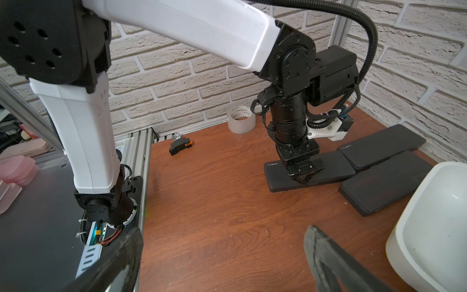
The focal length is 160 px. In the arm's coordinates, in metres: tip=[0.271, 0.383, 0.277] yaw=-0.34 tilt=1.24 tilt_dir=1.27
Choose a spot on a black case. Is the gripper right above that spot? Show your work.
Black case: pixel (393, 178)
Going straight down, the gripper lands at: (243, 289)
Error right in the image ≈ 0.334 m
Error up in the image ≈ 0.170 m
Image right, in the arm's axes = (cos(yaw), sin(yaw)) = (cos(-0.34), sin(-0.34)) = (0.943, -0.333)
Image up, in the arm's axes = (-sin(yaw), cos(yaw)) = (0.333, 0.943)
Move = error right × image right + error up × image up = 0.334 × (0.943, -0.333) + 0.170 × (0.333, 0.943) = (0.372, 0.049) m
Goal = tip + move = (0.271, 0.383) + (0.372, 0.049) = (0.643, 0.432) m
Distance to move = √(0.372² + 0.049²) = 0.375 m
Lined up (within 0.02 m)? 0.375 ≥ 0.02, so no
